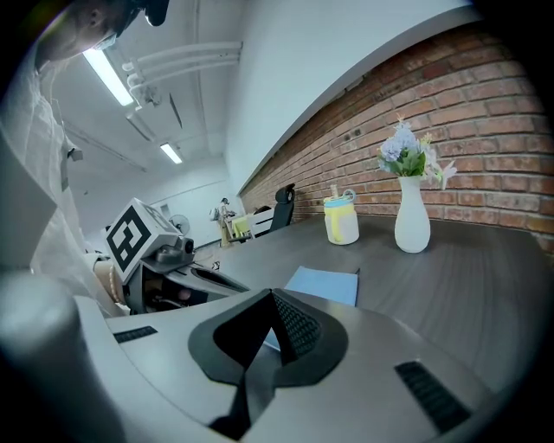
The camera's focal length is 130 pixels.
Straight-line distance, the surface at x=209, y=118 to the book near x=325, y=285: 3.57 m.
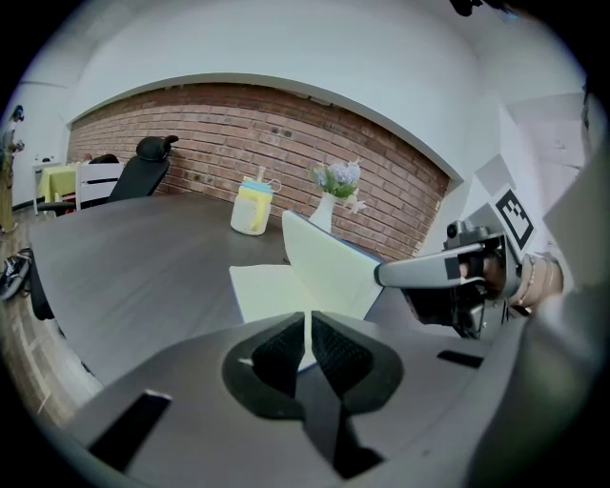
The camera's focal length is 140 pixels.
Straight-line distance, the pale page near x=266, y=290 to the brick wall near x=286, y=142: 0.74 m.
